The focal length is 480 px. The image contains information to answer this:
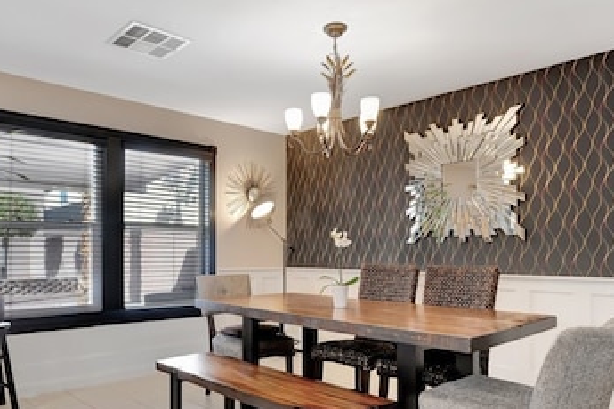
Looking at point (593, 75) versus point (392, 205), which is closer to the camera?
point (593, 75)

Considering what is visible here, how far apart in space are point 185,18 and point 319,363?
8.07 feet

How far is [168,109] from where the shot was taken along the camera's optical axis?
4.76 metres

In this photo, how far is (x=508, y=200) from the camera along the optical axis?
4.02 meters

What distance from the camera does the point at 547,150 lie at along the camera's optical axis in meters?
3.89

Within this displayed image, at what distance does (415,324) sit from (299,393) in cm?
66

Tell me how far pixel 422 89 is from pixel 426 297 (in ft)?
6.38

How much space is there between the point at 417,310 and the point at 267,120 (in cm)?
300

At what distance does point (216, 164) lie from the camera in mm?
5151

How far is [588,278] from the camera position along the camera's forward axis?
11.7 feet

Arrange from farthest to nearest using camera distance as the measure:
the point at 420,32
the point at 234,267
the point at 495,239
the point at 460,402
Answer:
the point at 234,267 → the point at 495,239 → the point at 420,32 → the point at 460,402

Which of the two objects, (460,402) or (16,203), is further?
(16,203)

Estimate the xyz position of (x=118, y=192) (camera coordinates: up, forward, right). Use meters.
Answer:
(0.09, 4.33, -1.74)

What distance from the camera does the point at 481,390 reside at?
2271 mm

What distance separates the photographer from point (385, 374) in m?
2.89

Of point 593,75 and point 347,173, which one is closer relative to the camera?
point 593,75

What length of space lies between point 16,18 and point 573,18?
334 cm

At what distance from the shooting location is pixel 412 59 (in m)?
3.72

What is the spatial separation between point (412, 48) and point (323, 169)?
7.17 ft

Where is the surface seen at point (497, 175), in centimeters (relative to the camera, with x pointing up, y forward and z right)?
(21, 410, 152)

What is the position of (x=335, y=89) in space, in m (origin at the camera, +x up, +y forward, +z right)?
(0.68, 3.05, 0.16)

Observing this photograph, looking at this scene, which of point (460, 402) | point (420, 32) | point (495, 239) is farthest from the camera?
point (495, 239)

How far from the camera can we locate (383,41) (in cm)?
340
